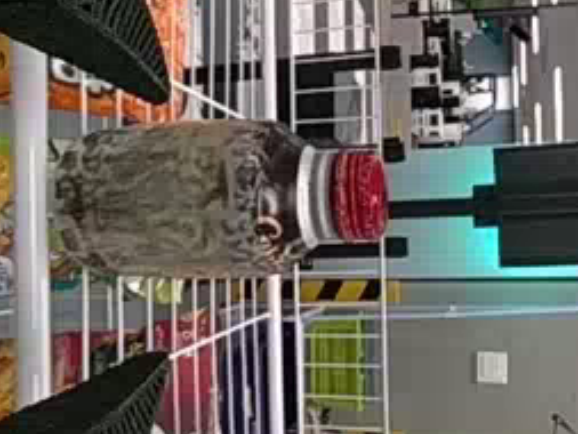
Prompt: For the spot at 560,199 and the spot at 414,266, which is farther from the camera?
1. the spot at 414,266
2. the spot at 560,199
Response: 1

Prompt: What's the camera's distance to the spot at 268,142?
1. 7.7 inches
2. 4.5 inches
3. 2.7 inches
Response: 1

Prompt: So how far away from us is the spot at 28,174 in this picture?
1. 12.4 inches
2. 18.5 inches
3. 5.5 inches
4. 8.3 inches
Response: 4

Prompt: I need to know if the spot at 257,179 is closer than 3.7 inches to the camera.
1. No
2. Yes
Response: 1

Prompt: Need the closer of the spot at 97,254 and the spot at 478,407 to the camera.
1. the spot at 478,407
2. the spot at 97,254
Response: 2

